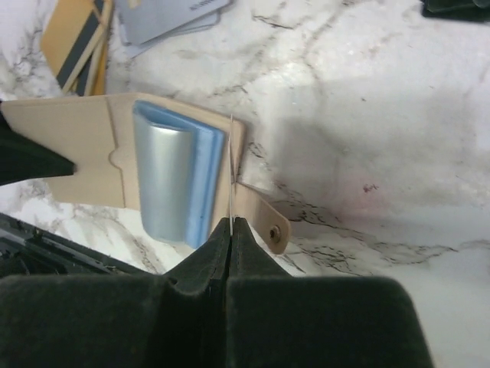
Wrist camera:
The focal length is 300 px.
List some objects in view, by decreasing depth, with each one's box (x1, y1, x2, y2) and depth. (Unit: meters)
1. gray plastic card: [116, 0, 230, 45]; 0.198 m
2. gray plastic card: [133, 114, 194, 242]; 0.186 m
3. gray plastic card: [119, 12, 220, 58]; 0.178 m

